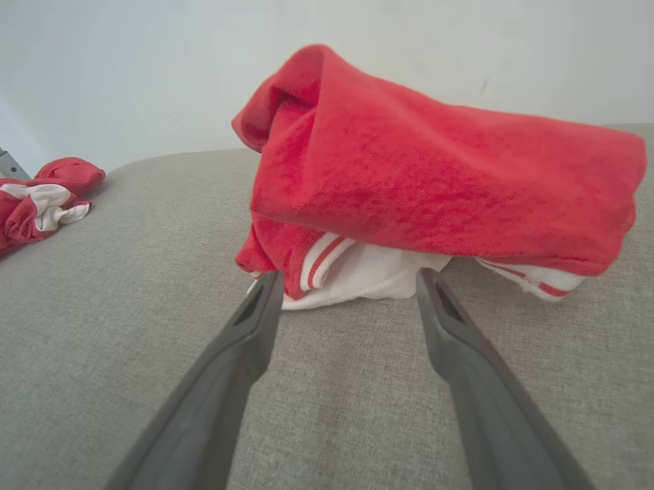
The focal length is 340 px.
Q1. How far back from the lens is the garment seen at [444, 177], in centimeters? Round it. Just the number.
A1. 10

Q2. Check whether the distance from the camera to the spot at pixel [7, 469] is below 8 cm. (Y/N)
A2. N

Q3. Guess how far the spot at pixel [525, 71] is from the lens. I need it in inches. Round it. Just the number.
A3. 15

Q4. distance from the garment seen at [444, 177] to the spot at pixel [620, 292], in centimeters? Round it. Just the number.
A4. 10

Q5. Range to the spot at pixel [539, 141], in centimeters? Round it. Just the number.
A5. 11

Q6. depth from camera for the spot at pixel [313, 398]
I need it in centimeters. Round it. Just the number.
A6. 14

